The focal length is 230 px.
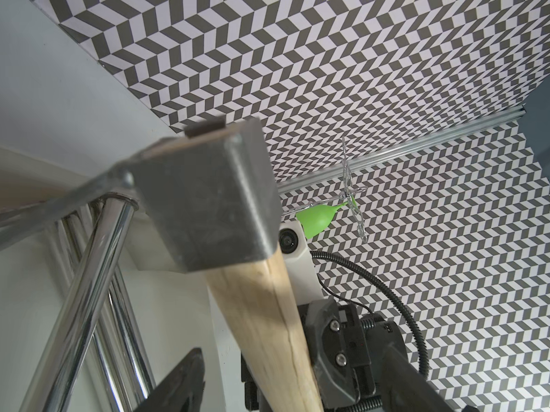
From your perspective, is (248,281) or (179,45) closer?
(248,281)

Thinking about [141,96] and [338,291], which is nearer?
[141,96]

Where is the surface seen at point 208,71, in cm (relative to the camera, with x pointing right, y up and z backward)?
(-11.6, 21.9, -41.8)

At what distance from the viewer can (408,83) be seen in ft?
1.819

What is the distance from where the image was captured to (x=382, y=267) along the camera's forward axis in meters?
0.744

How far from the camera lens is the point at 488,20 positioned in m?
0.442

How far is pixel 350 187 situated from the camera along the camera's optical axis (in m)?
0.834

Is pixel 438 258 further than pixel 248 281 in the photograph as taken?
Yes

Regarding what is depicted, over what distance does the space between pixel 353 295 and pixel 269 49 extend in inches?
26.93

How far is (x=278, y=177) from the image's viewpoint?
2.768 ft

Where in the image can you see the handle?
[288, 385]

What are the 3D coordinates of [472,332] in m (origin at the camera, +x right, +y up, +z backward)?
(0.566, -0.339, -0.631)

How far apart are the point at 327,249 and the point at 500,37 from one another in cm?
63.1

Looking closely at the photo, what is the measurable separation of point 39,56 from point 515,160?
1.099m

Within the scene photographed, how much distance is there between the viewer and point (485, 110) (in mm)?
719

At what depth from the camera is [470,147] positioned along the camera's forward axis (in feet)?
2.469

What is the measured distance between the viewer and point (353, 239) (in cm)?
79.0

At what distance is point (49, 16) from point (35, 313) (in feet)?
1.071
